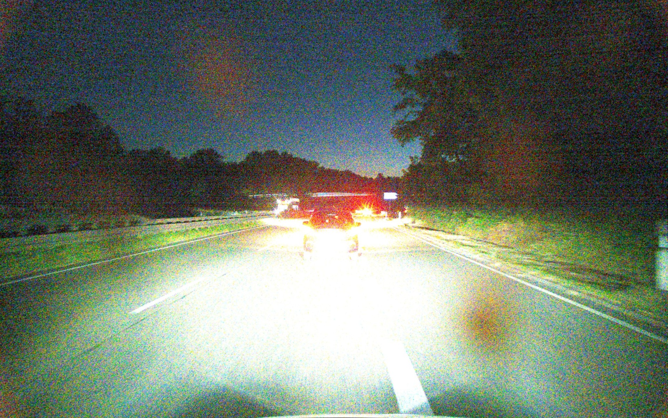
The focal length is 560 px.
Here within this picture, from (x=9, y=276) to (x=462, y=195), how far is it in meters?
26.4

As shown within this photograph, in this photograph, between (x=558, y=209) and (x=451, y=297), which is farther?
(x=558, y=209)

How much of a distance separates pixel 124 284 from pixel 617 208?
13408mm

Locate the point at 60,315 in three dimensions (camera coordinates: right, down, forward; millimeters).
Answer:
(-3950, 1477, 7941)

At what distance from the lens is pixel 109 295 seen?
32.1 ft

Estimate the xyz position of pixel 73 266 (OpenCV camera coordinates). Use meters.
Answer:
(-6.66, 1.47, 14.10)

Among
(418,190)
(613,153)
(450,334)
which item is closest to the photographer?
(450,334)

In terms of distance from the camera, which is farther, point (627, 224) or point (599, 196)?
point (599, 196)

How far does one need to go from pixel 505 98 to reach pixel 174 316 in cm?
1816

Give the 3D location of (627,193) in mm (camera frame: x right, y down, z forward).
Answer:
(8128, -325, 15862)

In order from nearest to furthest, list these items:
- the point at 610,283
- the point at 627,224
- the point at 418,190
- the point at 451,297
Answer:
1. the point at 451,297
2. the point at 610,283
3. the point at 627,224
4. the point at 418,190

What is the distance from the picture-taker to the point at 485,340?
22.0 feet

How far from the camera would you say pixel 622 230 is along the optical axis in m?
15.9

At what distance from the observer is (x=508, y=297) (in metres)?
10.0

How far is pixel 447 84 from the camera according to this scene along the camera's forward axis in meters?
34.0

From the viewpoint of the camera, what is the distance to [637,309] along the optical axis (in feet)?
27.6

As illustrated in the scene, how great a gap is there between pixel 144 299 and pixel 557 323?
6456mm

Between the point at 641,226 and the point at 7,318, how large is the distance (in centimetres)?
1531

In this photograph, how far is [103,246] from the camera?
676 inches

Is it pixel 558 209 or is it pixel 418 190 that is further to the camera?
pixel 418 190

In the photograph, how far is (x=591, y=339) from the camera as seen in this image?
22.3 ft

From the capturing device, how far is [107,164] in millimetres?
68731

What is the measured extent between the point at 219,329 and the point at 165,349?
3.53 feet
